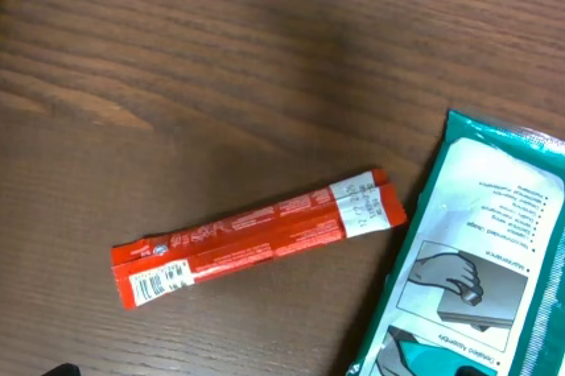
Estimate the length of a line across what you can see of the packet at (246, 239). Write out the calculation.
Actual size ≈ 15.6 cm
Edge pixels: (116, 280), (394, 193)
Size in the image = √((394 - 116)² + (280 - 193)²) = 291 px
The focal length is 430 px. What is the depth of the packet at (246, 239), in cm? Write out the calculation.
Distance = focal length × actual size / size in the image = 430 × 15.6 / 291 = 23.1 cm
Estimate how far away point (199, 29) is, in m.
0.247
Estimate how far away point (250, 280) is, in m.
0.234
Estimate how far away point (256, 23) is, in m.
0.248
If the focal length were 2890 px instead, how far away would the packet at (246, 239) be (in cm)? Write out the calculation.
Distance = focal length × actual size / size in the image = 2890 × 15.6 / 291 = 154.9 cm
